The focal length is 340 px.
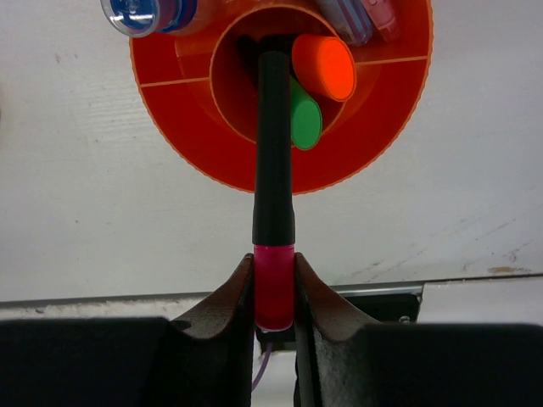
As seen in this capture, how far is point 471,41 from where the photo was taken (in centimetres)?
24.3

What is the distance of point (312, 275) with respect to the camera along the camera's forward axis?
0.109 metres

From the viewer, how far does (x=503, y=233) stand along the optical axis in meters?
0.348

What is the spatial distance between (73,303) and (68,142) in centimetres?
22.8

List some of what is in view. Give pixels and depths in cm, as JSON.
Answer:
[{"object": "pink-ended highlighter", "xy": [273, 187], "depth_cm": 12.2}, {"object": "green-ended highlighter", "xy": [305, 123], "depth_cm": 14.6}, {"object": "orange-ended highlighter", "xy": [324, 69], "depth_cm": 13.1}]

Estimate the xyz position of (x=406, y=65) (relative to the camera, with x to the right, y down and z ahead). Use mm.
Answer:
(69, -77, 177)

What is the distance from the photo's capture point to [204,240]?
35.4 centimetres

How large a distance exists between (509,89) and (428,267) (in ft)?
0.651

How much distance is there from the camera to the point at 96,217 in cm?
33.7

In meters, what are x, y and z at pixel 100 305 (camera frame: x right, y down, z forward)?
(-0.220, 0.120, 0.410)

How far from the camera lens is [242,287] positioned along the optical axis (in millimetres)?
97

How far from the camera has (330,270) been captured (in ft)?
1.247

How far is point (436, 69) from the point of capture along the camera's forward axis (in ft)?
0.834

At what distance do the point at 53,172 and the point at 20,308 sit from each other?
22.6 centimetres

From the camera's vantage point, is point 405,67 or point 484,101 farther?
point 484,101

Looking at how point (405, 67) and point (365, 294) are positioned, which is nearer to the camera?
point (405, 67)

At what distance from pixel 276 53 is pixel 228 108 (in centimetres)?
4.3

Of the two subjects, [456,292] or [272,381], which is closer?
[456,292]
